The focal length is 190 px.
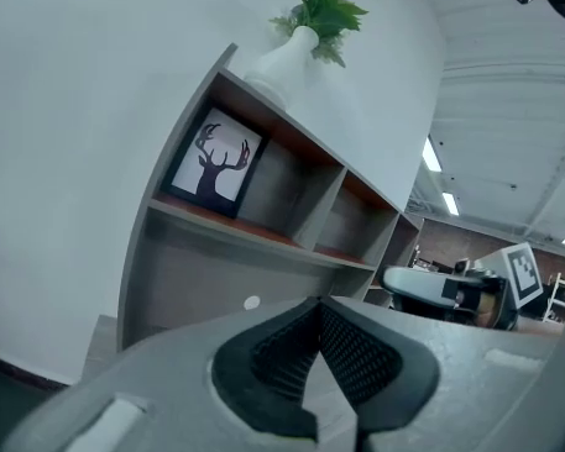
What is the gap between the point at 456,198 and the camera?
3.245 m

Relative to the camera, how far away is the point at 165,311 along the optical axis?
426 millimetres

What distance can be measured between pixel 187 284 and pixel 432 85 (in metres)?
1.513

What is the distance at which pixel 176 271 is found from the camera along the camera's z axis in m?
0.415

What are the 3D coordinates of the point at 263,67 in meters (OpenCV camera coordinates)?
(-0.044, -0.269, 0.259)

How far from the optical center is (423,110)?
0.713 metres

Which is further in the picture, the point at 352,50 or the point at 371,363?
the point at 352,50

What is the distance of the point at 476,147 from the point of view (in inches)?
61.52

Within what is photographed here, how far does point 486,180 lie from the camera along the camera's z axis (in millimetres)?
1998

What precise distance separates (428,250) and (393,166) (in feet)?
17.972

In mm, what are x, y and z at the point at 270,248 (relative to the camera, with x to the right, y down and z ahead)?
(-34, 62, 509)

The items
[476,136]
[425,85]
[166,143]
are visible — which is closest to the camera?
[166,143]

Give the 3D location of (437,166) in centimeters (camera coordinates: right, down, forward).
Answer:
(213.8, -82.1, 195.7)

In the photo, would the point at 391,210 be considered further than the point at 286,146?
Yes

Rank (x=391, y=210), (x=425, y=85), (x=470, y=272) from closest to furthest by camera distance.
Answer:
(x=470, y=272)
(x=391, y=210)
(x=425, y=85)

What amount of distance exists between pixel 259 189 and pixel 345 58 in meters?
0.501

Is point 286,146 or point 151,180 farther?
point 286,146

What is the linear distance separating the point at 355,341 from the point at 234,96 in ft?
1.189

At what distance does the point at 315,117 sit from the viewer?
0.457 meters

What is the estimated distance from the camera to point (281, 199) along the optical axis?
482 millimetres

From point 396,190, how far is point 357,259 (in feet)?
1.341

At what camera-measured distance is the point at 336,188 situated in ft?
1.267

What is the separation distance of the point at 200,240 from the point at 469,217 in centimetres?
625.5
